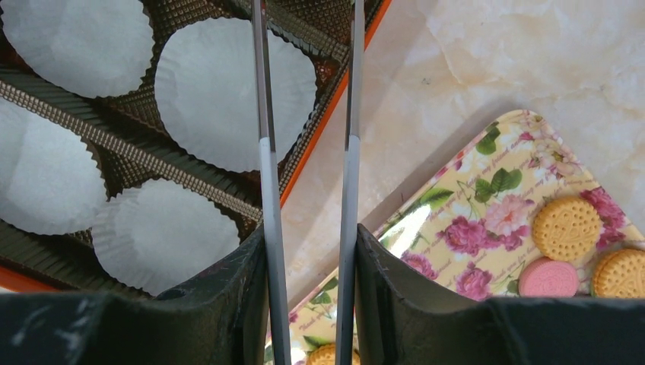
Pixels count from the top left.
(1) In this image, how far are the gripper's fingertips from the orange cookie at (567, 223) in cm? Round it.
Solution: 20 centimetres
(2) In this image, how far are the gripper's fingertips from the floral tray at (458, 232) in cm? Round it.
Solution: 15 centimetres
